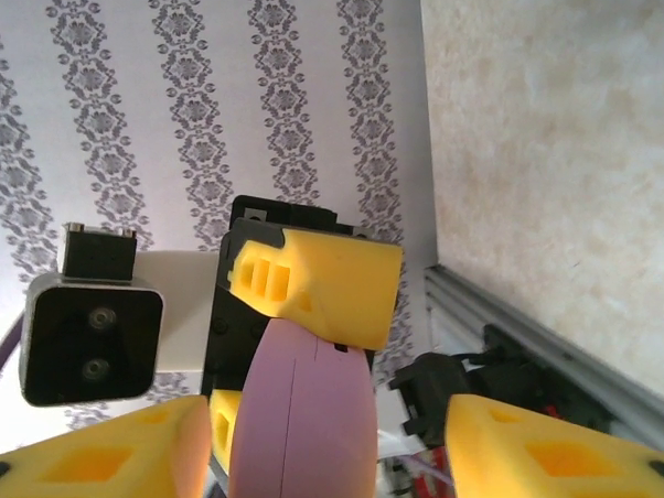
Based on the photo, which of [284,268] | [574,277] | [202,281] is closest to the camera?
[284,268]

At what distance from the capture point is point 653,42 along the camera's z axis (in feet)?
0.901

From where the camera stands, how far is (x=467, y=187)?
556 millimetres

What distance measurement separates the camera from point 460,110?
53.9 centimetres

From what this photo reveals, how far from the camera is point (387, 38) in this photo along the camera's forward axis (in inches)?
26.31

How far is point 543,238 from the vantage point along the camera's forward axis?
0.418 metres

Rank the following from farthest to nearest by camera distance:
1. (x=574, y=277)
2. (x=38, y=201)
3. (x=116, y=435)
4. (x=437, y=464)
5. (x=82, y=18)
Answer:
(x=437, y=464) → (x=38, y=201) → (x=82, y=18) → (x=574, y=277) → (x=116, y=435)

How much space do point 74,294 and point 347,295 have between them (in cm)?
9.5

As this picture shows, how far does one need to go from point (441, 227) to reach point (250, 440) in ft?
2.007

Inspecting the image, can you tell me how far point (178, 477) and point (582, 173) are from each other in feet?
1.231

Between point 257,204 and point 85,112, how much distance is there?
0.577 metres

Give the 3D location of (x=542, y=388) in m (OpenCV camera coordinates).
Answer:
(0.213, 0.142, 0.438)

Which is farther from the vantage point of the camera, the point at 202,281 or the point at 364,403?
the point at 202,281

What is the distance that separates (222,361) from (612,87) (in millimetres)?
323

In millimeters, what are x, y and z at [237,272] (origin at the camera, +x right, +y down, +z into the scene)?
(-31, 8, 141)

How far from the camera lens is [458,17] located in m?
0.506

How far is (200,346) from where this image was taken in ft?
0.598

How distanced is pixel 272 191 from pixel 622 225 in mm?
486

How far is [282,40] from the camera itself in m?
0.644

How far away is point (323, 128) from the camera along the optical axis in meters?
0.682

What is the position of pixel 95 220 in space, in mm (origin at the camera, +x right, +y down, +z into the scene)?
(-360, -43, 652)

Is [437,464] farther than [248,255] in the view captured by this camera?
Yes

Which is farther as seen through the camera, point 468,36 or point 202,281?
point 468,36
